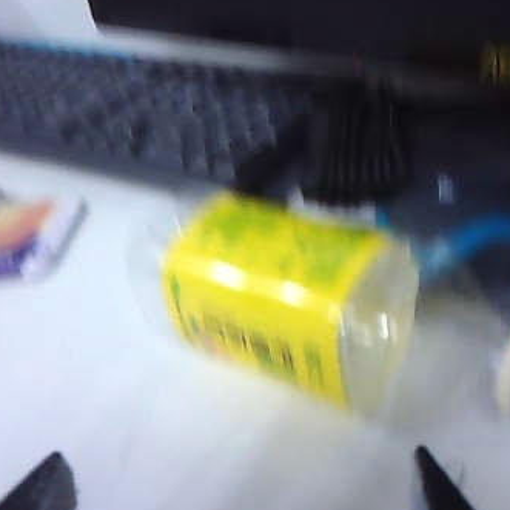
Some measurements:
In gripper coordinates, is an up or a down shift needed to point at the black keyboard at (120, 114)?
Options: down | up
down
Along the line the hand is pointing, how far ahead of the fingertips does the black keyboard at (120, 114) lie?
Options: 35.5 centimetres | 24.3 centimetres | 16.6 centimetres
35.5 centimetres
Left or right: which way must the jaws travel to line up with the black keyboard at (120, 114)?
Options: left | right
left
